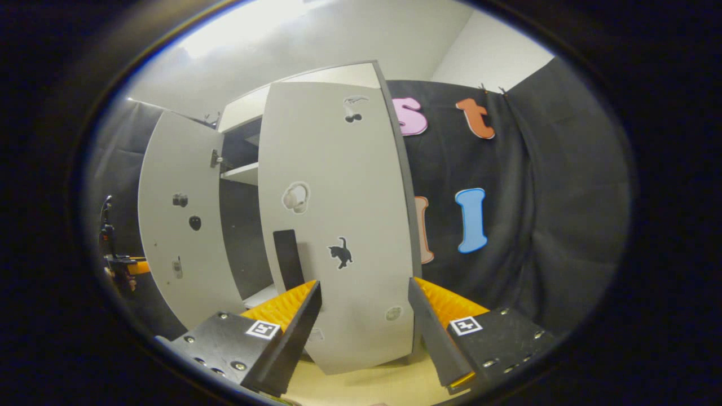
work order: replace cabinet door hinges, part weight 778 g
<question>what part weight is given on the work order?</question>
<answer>the work order gives a part weight of 778 g.</answer>
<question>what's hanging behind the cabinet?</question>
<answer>there's a dark, wrinkled cloth hanging behind it.</answer>
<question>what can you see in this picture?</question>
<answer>there's a pale cabinet with an open door and stickers, some colourful letters on a dark cloth, a ceiling light and a gripper with two jaws.</answer>
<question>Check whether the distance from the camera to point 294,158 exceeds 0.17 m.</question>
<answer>yes</answer>
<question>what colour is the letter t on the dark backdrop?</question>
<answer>the letter t is orange.</answer>
